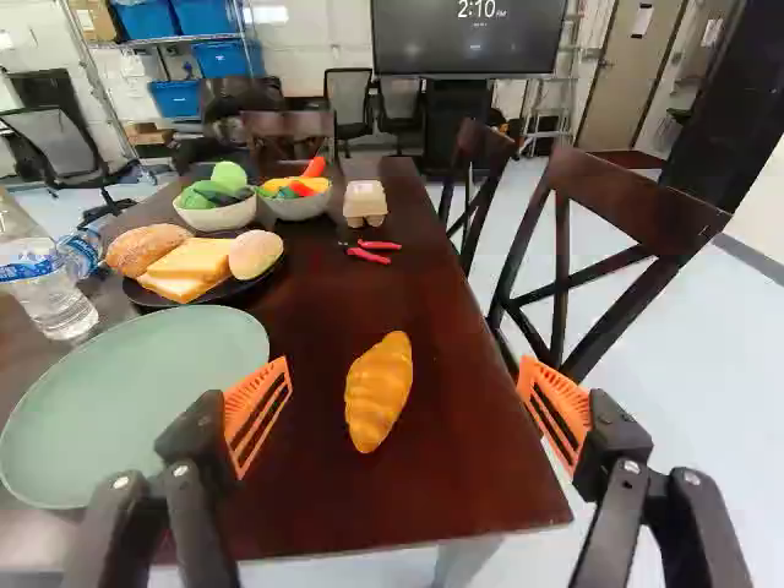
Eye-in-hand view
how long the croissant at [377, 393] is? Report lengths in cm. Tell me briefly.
Physically, the croissant at [377, 393] is about 10.6 cm in length.
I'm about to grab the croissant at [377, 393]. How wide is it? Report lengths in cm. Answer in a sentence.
A gripper closing on the croissant at [377, 393] needs an opening of about 6.3 cm.
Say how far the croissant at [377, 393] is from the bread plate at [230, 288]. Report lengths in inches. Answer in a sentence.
The estimated distance from the bread plate at [230, 288] to the croissant at [377, 393] is 12.5 in.
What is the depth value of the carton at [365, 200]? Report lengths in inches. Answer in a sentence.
Measured from the camera, the carton at [365, 200] is 23.5 in away.
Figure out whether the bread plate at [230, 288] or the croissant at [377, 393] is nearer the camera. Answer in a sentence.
In the comparison between the croissant at [377, 393] and the bread plate at [230, 288], the closer to the camera is the croissant.
